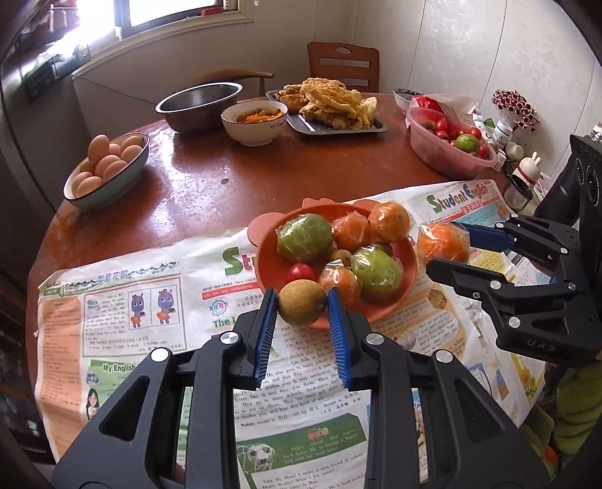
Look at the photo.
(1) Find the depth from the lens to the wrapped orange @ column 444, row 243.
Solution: 13.2 centimetres
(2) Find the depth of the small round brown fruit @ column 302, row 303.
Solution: 11.2 centimetres
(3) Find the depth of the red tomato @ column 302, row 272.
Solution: 19.6 centimetres
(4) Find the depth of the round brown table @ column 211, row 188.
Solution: 30.2 centimetres
